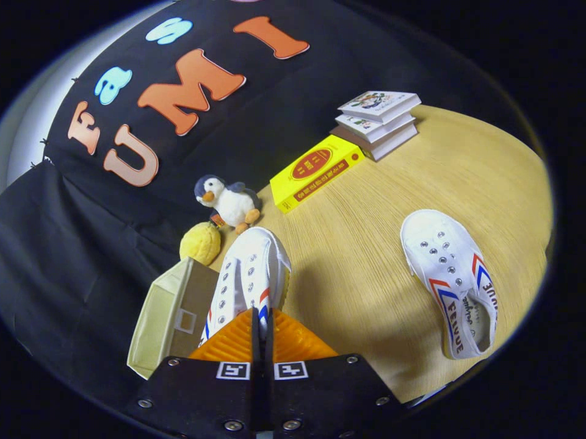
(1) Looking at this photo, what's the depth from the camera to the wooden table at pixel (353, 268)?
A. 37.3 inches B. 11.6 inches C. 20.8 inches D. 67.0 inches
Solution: B
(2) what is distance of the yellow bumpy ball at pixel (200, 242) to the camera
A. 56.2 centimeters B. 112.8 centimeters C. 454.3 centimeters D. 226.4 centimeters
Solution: A
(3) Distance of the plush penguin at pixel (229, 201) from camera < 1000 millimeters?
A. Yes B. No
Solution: A
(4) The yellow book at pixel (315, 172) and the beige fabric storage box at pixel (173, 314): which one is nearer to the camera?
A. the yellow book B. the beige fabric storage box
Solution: B
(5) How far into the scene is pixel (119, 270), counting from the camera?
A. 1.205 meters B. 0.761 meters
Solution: B
